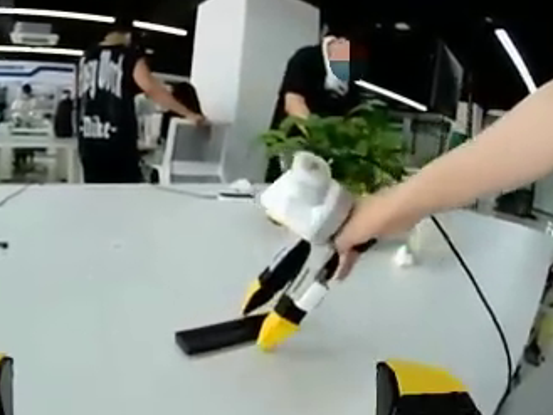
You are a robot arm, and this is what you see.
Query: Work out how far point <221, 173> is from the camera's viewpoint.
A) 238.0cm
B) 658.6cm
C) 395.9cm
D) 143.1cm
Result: A
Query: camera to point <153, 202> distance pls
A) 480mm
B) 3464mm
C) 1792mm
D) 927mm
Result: D
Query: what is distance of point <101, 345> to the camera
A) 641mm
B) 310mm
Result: B
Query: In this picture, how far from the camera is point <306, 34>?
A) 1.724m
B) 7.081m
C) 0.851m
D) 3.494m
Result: D
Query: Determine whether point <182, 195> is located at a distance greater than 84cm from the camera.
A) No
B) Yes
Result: B
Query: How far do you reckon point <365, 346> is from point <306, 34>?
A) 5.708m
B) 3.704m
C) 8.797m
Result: B
